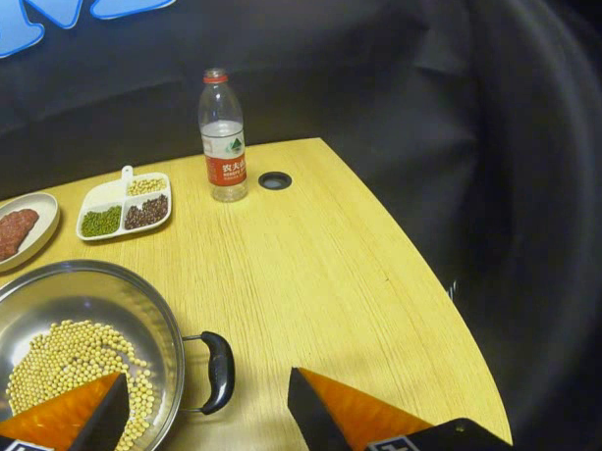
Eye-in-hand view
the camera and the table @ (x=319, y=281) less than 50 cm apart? Yes
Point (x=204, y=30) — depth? 41.6 cm
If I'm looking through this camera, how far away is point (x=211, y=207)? 46.2 cm
